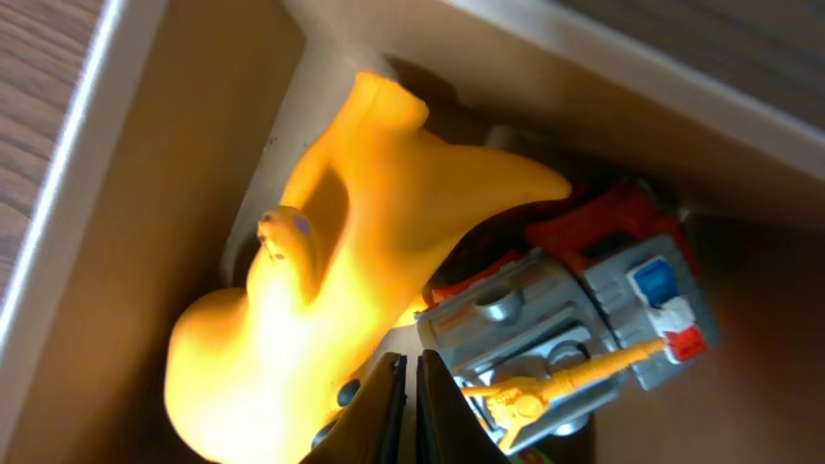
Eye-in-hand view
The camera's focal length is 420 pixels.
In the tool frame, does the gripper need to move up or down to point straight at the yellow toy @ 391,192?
up

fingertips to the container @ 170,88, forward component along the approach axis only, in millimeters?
38mm

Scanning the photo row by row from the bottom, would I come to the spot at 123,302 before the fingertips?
no

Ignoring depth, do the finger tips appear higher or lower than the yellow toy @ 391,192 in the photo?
lower

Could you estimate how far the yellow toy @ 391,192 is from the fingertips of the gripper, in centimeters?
5.0cm

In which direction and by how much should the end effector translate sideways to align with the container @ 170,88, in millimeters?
60mm to the left

